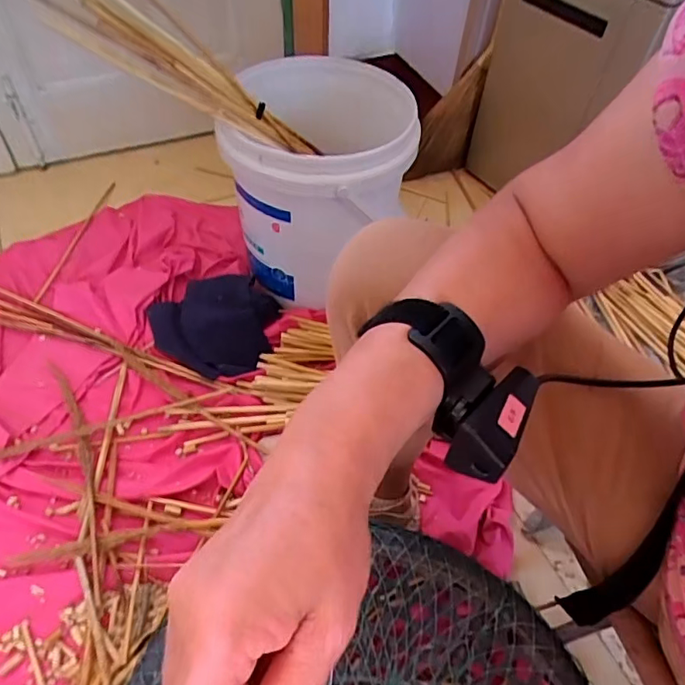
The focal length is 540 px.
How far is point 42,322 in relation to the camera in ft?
2.88

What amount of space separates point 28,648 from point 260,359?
0.45 m

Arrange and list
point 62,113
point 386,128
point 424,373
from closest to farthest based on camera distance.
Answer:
point 424,373, point 386,128, point 62,113

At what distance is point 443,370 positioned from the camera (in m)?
0.27

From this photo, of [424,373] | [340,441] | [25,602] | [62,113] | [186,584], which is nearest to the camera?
[186,584]

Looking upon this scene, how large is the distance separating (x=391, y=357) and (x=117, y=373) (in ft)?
2.21

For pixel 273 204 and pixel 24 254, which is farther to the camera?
pixel 24 254

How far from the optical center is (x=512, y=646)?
1.400ft

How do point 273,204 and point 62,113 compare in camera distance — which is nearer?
point 273,204

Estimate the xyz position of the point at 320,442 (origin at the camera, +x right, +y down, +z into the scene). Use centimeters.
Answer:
(-1.0, 4.4, 23.5)

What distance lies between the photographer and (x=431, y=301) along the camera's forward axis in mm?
292

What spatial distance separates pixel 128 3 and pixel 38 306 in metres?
0.49

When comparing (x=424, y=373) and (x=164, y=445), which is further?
(x=164, y=445)

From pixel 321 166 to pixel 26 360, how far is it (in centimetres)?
55.7

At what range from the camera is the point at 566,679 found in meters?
0.41

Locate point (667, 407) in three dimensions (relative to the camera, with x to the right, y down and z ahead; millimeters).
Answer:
(240, 48, 397)

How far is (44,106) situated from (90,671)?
0.99 m

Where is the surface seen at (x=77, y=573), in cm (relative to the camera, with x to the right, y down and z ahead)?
(-32.0, 27.9, 64.7)

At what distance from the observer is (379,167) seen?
0.69 m

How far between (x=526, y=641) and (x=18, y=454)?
2.185 ft

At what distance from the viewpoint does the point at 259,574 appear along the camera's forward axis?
7.54 inches

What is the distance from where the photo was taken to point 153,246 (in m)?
0.98

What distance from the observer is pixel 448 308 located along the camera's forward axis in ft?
0.94
